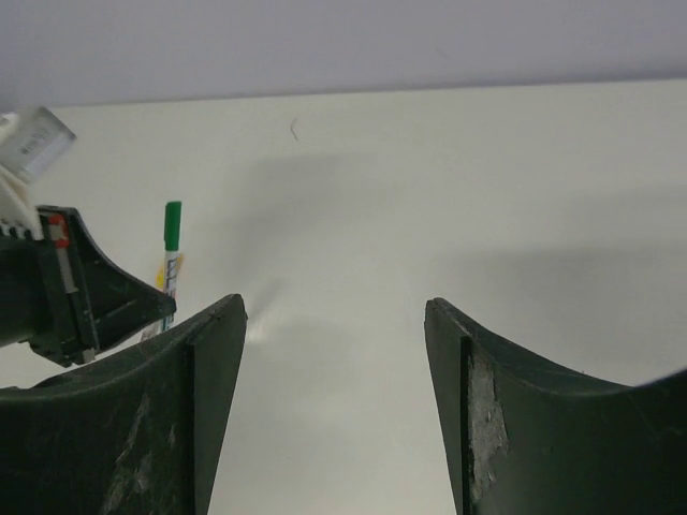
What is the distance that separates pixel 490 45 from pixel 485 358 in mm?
434

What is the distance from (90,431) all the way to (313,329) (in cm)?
32.4

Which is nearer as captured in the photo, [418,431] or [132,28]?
[418,431]

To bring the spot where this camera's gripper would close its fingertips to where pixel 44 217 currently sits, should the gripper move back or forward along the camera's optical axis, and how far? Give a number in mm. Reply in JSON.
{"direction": "forward", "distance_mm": 95}

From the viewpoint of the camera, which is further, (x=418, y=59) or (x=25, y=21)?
(x=25, y=21)

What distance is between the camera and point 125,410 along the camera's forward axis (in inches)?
2.82

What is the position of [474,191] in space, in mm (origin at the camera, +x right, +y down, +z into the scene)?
(121, -62, 415)

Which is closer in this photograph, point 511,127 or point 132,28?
point 511,127

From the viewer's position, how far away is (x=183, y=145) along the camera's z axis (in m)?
0.528

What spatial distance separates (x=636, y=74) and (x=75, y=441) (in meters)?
0.550

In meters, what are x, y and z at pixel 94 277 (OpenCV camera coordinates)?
(-0.172, 0.015, 0.280)

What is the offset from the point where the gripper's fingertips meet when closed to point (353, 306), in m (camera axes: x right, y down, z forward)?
(0.005, 0.031, 0.236)

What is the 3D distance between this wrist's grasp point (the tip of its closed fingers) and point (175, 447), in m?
0.073

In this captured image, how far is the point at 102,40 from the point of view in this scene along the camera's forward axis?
1.635 feet

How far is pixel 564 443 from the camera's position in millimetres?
53

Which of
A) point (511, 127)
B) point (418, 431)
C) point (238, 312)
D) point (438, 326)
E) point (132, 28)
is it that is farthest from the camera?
point (132, 28)

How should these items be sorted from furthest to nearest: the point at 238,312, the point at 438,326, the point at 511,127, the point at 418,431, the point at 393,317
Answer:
the point at 511,127 → the point at 393,317 → the point at 418,431 → the point at 238,312 → the point at 438,326

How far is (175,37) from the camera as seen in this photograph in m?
0.478

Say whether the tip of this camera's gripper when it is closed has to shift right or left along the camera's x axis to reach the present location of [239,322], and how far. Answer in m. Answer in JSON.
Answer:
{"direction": "left", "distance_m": 0.035}

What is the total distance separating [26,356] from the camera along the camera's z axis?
42.9cm

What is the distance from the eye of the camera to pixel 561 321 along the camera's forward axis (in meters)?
0.343

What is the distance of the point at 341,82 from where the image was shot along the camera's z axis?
503mm

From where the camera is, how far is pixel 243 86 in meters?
0.531

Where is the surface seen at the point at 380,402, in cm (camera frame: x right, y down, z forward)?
(2.3, 12.1, 34.3)

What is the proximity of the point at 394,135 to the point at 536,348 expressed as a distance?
26.4 cm

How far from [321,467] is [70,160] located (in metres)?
0.512

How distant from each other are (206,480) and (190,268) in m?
0.357
